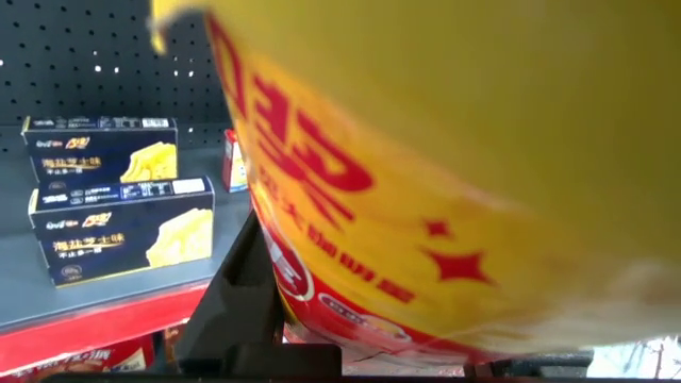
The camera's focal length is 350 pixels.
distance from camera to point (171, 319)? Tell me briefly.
Along the camera's viewing axis, point (171, 319) is 388 mm out.
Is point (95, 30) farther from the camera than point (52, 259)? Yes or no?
yes
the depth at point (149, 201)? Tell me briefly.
The camera depth at point (149, 201) is 347 mm.
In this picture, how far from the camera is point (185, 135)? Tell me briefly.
Looking through the camera, point (185, 135) is about 563 mm away.
